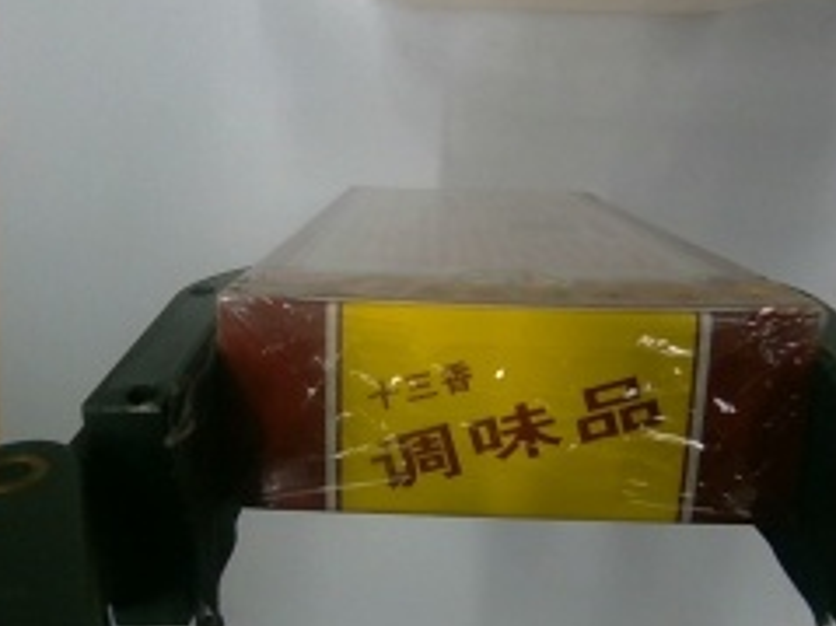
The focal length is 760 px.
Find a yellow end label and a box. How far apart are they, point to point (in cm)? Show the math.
Yellow end label: at (512, 407), depth ~ 6.8 cm
Box: at (501, 358), depth ~ 6.7 cm
Difference across the image ~ 0.5 cm
Depth difference = 6.8 - 6.7 = 0.1 cm
Straight-line distance = sqrt(difference across the image**2 + depth difference**2) = sqrt(0.5**2 + 0.1**2) = 0.5 cm
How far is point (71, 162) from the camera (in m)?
0.261
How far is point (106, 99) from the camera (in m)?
0.258
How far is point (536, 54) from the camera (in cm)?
25.4
